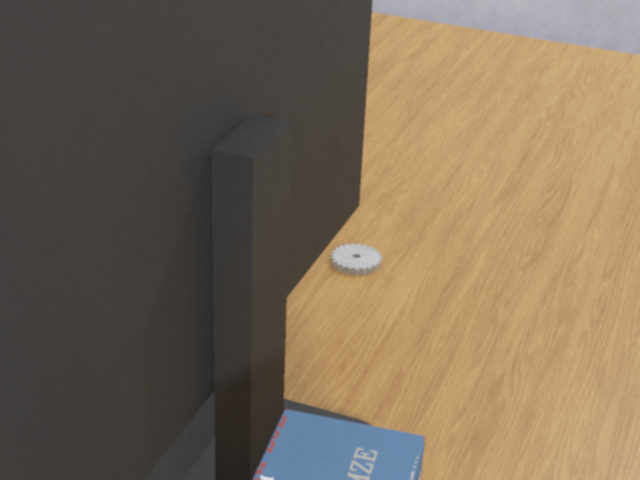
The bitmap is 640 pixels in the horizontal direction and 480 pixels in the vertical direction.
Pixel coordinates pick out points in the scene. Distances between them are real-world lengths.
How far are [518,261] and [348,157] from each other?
28.7 cm

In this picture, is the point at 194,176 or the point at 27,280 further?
the point at 194,176

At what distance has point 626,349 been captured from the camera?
92.6cm

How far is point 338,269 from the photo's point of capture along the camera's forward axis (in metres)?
1.020

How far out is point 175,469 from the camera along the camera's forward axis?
757 millimetres

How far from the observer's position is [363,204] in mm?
1143

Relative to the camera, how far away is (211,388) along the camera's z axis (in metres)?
0.666

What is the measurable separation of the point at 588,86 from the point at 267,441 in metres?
0.935

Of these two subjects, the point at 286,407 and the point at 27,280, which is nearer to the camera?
the point at 27,280

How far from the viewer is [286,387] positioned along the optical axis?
86.0 cm

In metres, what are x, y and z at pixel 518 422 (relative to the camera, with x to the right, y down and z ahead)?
(0.155, 0.142, 0.833)

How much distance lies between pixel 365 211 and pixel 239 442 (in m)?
0.487

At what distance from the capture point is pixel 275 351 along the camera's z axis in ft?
2.246

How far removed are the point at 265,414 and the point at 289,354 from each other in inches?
8.19

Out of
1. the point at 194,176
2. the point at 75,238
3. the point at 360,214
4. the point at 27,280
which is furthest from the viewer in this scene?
the point at 360,214

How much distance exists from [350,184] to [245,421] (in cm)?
25.7

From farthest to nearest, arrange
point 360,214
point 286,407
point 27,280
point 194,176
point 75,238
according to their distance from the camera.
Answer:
point 360,214 → point 286,407 → point 194,176 → point 75,238 → point 27,280

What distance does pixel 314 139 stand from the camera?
751 millimetres

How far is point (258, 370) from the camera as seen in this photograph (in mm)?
661

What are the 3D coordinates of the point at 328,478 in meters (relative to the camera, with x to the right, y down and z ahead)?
(0.004, 0.111, 0.498)

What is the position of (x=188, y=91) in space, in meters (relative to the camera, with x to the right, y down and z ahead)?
(-0.067, -0.076, 0.548)

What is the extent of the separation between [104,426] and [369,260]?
517 mm
